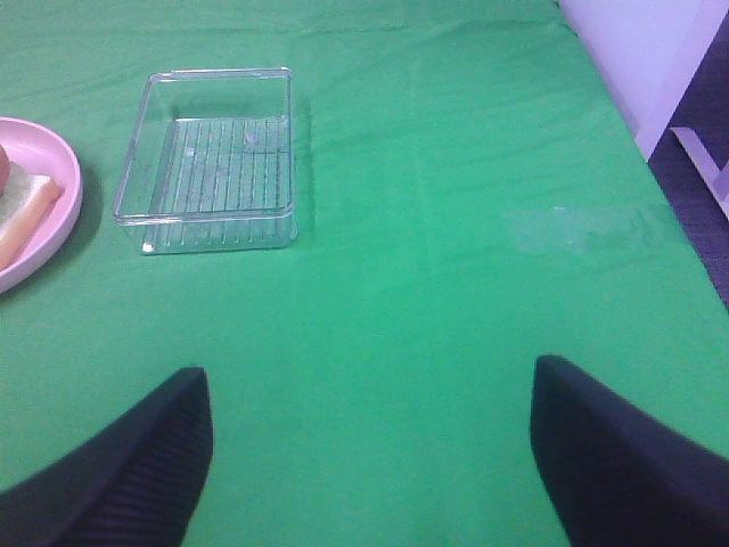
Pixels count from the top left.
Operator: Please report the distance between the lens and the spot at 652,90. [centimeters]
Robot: 58.3 centimeters
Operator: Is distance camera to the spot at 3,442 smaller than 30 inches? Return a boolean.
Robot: true
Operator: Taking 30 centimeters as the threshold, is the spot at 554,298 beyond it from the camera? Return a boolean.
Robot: true
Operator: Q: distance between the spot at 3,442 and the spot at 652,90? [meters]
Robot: 0.630 meters
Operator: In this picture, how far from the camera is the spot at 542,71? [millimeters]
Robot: 633 millimeters
